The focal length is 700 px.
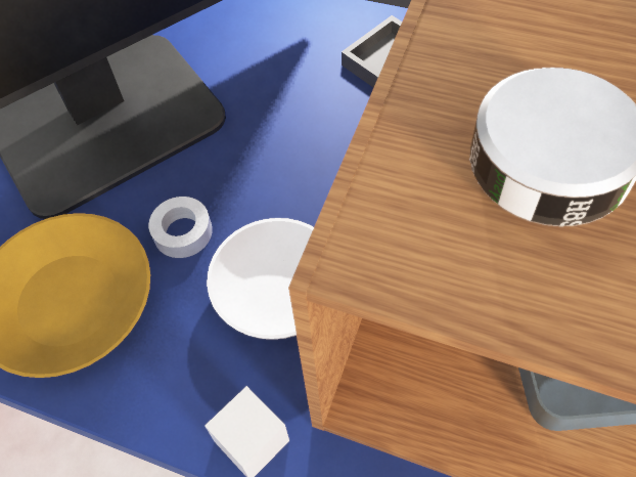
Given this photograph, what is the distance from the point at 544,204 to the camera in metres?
0.349

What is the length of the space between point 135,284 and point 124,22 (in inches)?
9.77

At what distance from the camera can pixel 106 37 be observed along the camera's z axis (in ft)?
2.136

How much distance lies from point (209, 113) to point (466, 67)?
1.168 ft

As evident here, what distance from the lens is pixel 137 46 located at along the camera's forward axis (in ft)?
2.548

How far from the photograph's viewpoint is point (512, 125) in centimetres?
35.9

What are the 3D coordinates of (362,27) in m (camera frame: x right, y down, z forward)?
(0.050, -0.239, 0.790)

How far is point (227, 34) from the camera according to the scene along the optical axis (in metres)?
0.794

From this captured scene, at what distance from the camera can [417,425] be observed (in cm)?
54.5

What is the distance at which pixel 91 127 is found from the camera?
717 millimetres

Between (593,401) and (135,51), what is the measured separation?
1.894 feet

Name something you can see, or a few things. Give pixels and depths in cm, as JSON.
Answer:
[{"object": "block", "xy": [247, 433], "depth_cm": 51.4}, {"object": "can", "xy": [558, 146], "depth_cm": 35.0}, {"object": "plate", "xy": [59, 295], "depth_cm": 62.3}]

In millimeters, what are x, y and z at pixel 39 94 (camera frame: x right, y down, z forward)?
(-302, -156, 745)

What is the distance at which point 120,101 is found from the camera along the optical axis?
731 millimetres
